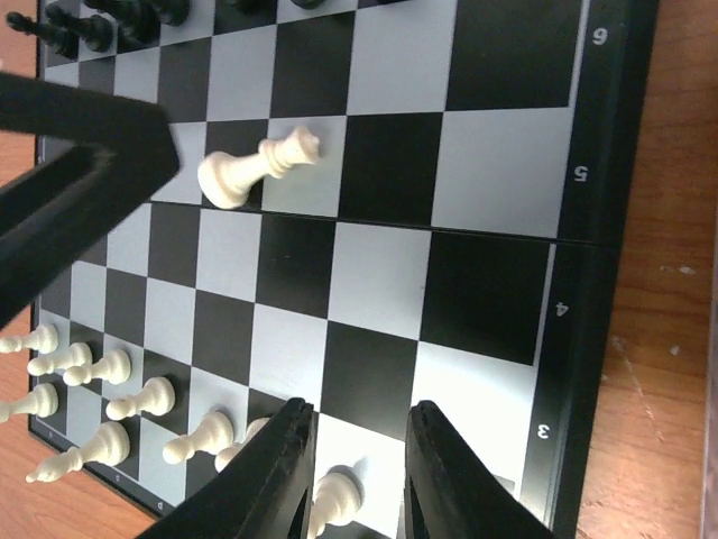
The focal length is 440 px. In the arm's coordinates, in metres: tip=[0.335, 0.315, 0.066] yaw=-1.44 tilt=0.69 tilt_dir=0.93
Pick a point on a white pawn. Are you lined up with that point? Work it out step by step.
White pawn: pixel (228, 176)
Where the gripper would land if lowered straight down: (429, 378)
Error right in the picture ~ -0.067 m
Error up in the picture ~ 0.063 m
Picture right, in the arm's axes = (cos(yaw), sin(yaw)) = (cos(-1.44), sin(-1.44)) = (0.130, -0.991)
Picture up, in the arm's axes = (-sin(yaw), cos(yaw)) = (0.991, 0.130)
Move = error right * picture right + error up * picture up = -0.067 * (0.130, -0.991) + 0.063 * (0.991, 0.130) = (0.054, 0.075) m
Goal = tip + move = (0.335, 0.315) + (0.054, 0.075) = (0.389, 0.390) m
Distance to move = sqrt(0.054**2 + 0.075**2) = 0.092 m
Lined up (within 0.02 m)? 0.092 >= 0.02, so no
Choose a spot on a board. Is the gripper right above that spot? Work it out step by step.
Board: pixel (434, 263)
Where the gripper would land if lowered straight down: (429, 378)
Error right in the picture ~ 0.002 m
Error up in the picture ~ 0.033 m
Picture right, in the arm's axes = (cos(yaw), sin(yaw)) = (cos(-1.44), sin(-1.44)) = (0.130, -0.991)
Picture up, in the arm's axes = (-sin(yaw), cos(yaw)) = (0.991, 0.130)
Move = error right * picture right + error up * picture up = 0.002 * (0.130, -0.991) + 0.033 * (0.991, 0.130) = (0.033, 0.002) m
Goal = tip + move = (0.335, 0.315) + (0.033, 0.002) = (0.368, 0.317) m
Distance to move = sqrt(0.033**2 + 0.002**2) = 0.033 m
Lined up (within 0.02 m)? 0.033 >= 0.02, so no
